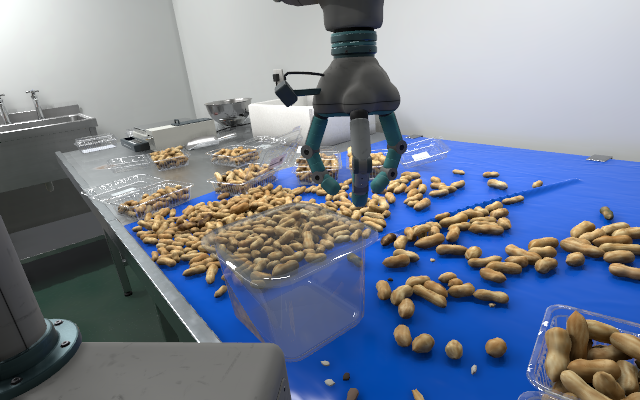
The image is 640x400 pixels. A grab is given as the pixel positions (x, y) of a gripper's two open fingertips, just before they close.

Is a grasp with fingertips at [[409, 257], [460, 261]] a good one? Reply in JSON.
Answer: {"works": false, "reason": "finger_hits_object"}

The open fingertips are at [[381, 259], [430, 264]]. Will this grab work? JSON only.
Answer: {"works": true}

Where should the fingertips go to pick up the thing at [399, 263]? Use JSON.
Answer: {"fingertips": [[386, 254], [415, 269]]}

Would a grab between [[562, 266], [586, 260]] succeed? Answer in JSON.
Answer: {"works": true}

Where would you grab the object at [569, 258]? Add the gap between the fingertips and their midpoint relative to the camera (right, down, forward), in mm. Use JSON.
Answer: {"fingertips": [[564, 258], [585, 270]], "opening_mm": 35, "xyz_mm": [348, 88, 529]}

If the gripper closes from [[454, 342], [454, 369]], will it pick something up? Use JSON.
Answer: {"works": true}

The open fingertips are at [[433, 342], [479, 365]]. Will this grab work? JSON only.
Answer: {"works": false, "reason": "blocked"}

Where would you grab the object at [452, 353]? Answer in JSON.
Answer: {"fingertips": [[442, 364], [465, 346]]}

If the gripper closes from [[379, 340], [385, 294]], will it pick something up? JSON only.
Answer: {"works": false, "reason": "finger_hits_object"}

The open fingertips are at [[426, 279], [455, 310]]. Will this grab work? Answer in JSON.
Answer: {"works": true}

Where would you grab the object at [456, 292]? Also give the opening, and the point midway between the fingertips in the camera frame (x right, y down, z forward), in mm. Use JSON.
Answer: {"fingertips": [[398, 279], [420, 307]], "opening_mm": 68, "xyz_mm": [116, 121, 505]}

